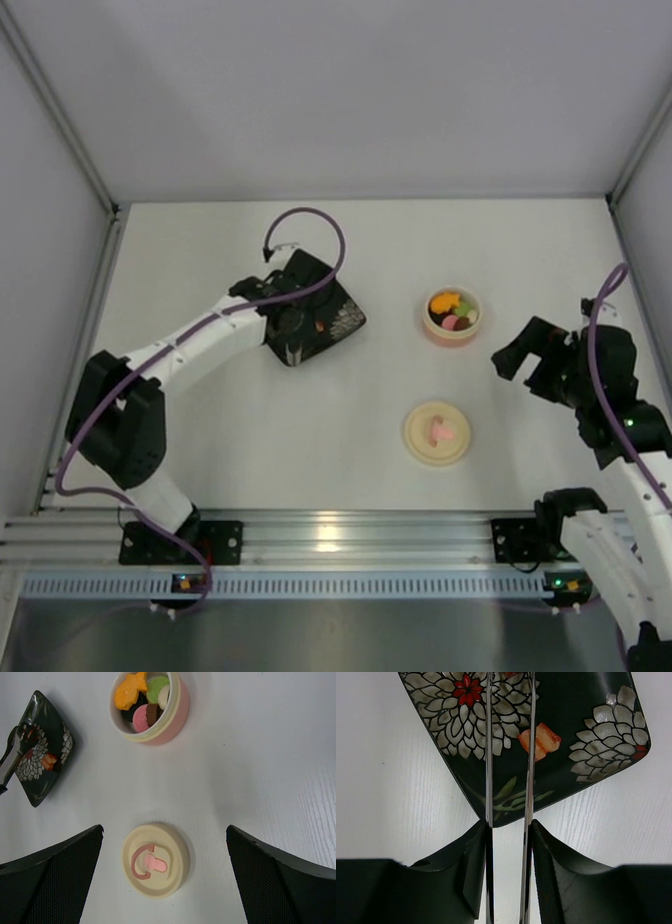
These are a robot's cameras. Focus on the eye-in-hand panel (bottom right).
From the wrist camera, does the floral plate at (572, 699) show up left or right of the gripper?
The floral plate at (572, 699)? right.

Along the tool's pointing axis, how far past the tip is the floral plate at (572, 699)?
Still 0.129 metres.

